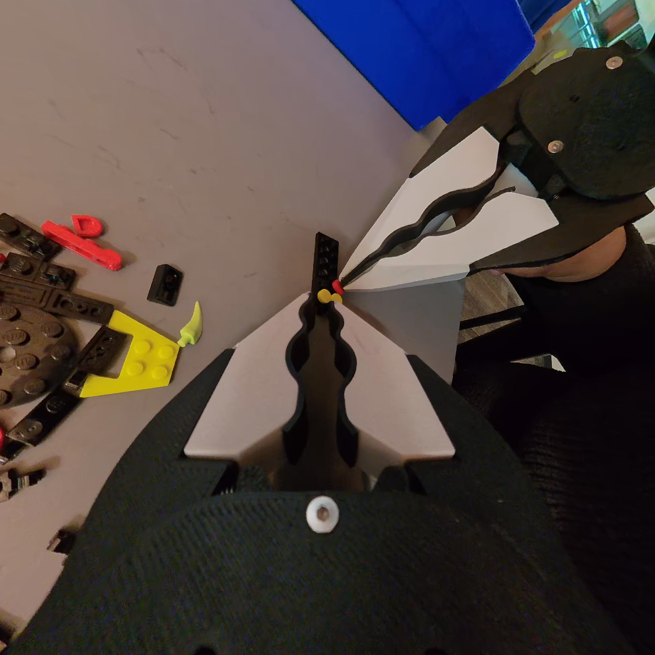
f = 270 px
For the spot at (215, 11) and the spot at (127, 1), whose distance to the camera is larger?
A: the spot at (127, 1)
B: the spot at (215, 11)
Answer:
B
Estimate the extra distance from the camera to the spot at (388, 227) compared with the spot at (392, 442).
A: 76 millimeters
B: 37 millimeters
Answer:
A
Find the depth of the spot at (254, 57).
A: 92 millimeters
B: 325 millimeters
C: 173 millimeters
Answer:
C
